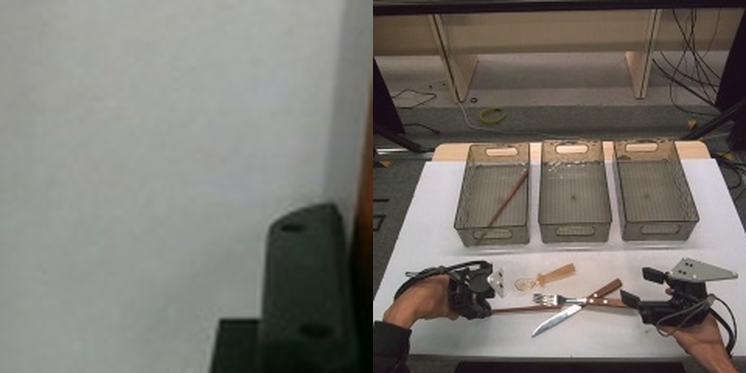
Input: Tell me if point (302, 255) is beyond 19 centimeters from the camera. Answer yes or no.
Output: no
Input: In this picture, how far from the camera is point (128, 144), in cm?
Output: 10.9 centimeters
Input: Report the depth value at point (28, 2). (Unit: cm)
Output: 10.9 centimeters
